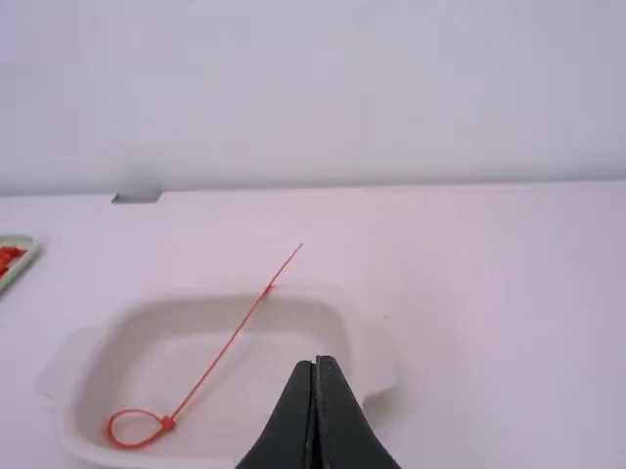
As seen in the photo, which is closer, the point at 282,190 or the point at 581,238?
the point at 581,238

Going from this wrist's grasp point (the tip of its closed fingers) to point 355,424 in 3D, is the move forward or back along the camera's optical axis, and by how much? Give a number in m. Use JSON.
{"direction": "back", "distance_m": 0.032}

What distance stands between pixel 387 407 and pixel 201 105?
1.432 feet

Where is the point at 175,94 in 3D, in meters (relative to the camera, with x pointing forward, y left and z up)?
(0.506, 0.184, 0.192)

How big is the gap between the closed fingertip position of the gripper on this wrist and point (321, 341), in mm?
228

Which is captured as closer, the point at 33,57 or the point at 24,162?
the point at 33,57

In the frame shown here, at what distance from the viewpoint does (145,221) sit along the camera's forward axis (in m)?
0.492

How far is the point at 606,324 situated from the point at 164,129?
556 millimetres

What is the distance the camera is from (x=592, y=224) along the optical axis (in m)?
0.474

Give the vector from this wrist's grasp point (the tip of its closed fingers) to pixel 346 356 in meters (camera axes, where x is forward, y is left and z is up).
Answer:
(0.185, -0.023, -0.051)

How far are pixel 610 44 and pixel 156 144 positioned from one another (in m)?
0.614

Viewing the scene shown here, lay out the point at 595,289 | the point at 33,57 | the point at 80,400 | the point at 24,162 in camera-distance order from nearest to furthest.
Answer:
1. the point at 80,400
2. the point at 595,289
3. the point at 33,57
4. the point at 24,162

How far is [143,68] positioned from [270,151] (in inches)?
7.61

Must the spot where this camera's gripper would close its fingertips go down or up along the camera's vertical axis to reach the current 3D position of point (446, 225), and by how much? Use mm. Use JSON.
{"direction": "up", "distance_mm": 52}

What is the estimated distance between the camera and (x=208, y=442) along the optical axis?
255mm

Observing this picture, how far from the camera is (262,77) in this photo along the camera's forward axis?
0.498 metres

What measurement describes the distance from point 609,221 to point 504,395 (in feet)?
1.093

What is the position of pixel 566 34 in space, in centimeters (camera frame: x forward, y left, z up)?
(47.7, -31.7, 25.7)

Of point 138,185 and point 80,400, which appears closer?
point 80,400

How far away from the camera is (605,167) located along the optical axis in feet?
1.899

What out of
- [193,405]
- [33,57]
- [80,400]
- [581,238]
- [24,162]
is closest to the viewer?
[80,400]

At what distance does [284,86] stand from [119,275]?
0.309 m

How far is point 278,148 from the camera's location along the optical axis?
0.549m

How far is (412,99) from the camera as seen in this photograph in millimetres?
517

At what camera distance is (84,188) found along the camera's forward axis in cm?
57.5

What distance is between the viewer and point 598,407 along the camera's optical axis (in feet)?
0.897

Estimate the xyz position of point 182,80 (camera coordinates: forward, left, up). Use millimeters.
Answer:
(498, 172, 207)
